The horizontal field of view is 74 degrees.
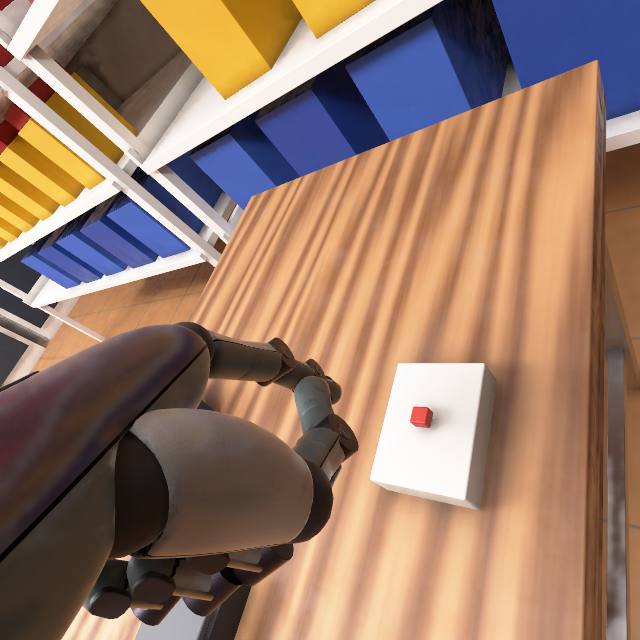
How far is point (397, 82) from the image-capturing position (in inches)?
35.46

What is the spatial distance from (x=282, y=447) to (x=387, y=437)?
0.315 meters

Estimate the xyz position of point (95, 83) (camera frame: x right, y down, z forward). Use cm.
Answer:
(-149.4, -157.4, 282.9)

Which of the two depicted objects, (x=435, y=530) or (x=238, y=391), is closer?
(x=435, y=530)

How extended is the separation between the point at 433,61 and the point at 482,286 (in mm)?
603

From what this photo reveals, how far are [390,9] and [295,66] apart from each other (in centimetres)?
23.0

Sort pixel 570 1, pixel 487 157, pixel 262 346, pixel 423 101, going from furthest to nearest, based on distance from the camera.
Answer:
pixel 423 101 > pixel 570 1 > pixel 487 157 > pixel 262 346

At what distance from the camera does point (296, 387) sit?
0.179 metres

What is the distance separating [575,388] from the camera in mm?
359

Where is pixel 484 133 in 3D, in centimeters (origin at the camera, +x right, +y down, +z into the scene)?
(23.8, -27.0, 61.5)

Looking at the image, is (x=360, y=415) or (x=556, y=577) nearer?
(x=556, y=577)

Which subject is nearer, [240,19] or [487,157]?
[487,157]

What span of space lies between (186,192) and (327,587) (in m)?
1.316

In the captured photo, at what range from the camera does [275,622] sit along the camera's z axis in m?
0.406

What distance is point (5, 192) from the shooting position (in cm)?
191.6

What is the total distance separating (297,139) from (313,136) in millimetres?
49

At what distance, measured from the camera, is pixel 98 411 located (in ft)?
0.248

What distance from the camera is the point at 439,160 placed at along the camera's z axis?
2.117 ft

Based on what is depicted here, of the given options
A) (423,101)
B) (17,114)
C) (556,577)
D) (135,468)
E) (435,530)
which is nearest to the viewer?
(135,468)

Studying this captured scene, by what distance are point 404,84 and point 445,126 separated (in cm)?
28.6

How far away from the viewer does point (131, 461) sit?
0.075m

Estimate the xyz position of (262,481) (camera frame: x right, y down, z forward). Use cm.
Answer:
(-1.2, 3.5, 9.2)

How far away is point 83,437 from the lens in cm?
6.9
